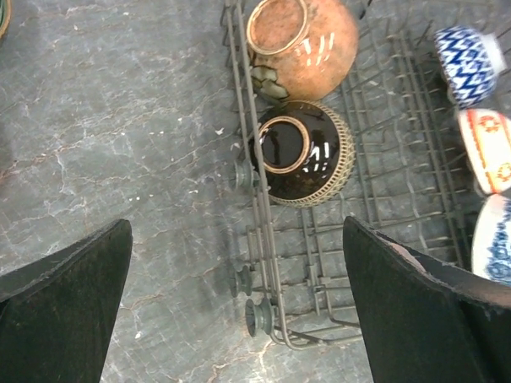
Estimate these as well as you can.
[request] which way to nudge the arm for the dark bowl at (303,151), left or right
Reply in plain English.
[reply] To reach the dark bowl at (303,151), the hand has to go right.
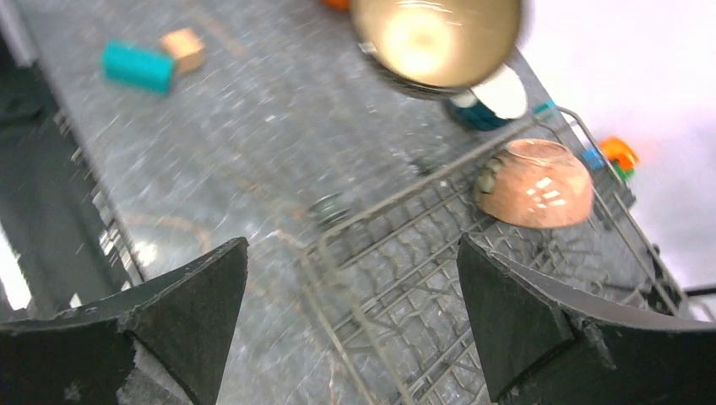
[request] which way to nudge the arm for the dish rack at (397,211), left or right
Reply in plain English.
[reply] To reach the dish rack at (397,211), the hand has to go right.
